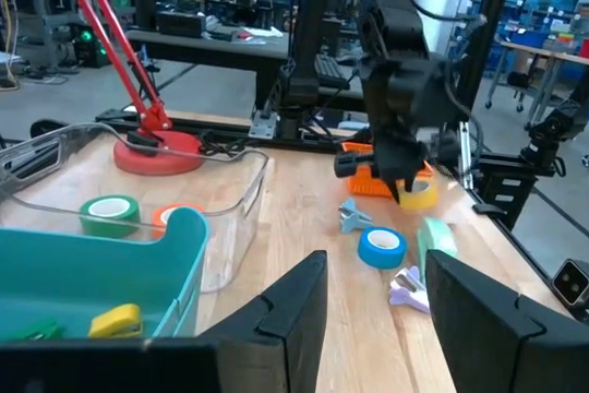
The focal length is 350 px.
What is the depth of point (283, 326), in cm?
6.2
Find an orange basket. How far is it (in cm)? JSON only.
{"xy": [369, 189], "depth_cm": 61.8}
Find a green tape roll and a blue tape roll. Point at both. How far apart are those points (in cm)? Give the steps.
Green tape roll: pixel (110, 206), depth ~ 43.6 cm
Blue tape roll: pixel (381, 243), depth ~ 46.0 cm
Gap across the image ~ 34.3 cm
Depth gap = 46.0 - 43.6 = 2.4 cm
Distance = sqrt(gap across the image**2 + depth gap**2) = sqrt(34.3**2 + 2.4**2) = 34.4 cm
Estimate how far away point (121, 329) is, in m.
0.30
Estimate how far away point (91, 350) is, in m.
0.04
